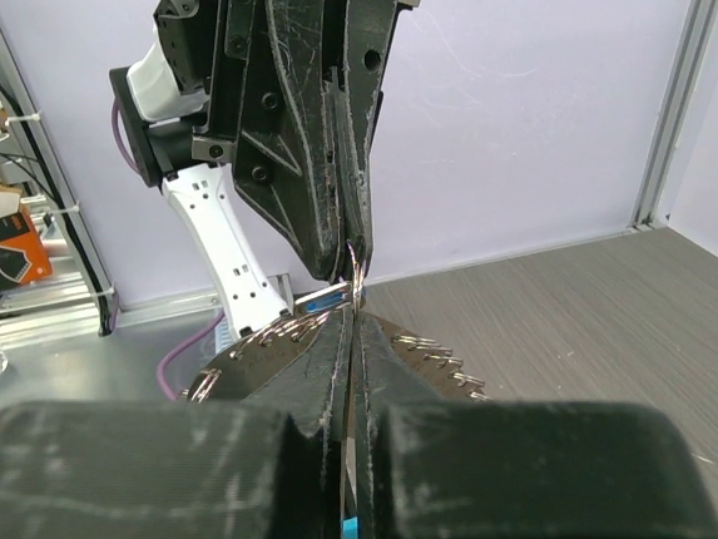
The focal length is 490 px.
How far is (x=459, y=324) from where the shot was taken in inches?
28.89

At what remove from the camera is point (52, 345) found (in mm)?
754

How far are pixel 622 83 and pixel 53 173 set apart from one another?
0.897 metres

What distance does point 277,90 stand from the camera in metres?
0.193

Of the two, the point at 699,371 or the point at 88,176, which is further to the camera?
the point at 88,176

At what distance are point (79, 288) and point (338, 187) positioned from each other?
34.74 inches

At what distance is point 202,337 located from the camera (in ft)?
2.440

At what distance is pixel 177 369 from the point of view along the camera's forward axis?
69.1 centimetres

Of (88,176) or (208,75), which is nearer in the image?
(208,75)

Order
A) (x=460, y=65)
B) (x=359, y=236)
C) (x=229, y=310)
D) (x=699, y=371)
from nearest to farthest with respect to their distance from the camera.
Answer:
(x=359, y=236), (x=229, y=310), (x=699, y=371), (x=460, y=65)

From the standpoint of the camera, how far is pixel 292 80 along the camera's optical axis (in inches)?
6.52

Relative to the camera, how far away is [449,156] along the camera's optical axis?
82.2 centimetres

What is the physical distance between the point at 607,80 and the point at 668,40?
0.370 feet

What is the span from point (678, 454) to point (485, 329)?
71.0 cm

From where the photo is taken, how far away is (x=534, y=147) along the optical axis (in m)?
0.850

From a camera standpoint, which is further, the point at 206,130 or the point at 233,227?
the point at 233,227

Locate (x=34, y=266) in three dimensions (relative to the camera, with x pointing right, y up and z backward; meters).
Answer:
(-0.603, 0.006, -0.905)

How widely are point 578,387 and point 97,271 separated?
2.340 feet

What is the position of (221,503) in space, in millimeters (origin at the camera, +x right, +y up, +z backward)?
(-10, -17, -35)

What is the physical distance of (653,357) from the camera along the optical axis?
649 millimetres

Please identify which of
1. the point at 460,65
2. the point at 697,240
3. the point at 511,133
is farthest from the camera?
the point at 697,240

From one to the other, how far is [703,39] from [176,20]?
0.858 meters

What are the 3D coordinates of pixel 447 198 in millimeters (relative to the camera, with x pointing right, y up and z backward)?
(157, 125, -867)
